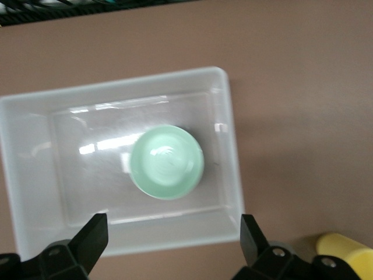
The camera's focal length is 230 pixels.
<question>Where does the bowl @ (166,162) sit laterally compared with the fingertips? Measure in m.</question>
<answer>left by 0.030</answer>
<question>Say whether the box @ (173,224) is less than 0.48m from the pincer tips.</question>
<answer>yes</answer>
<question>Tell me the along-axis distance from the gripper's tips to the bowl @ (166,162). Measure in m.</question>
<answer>0.244</answer>
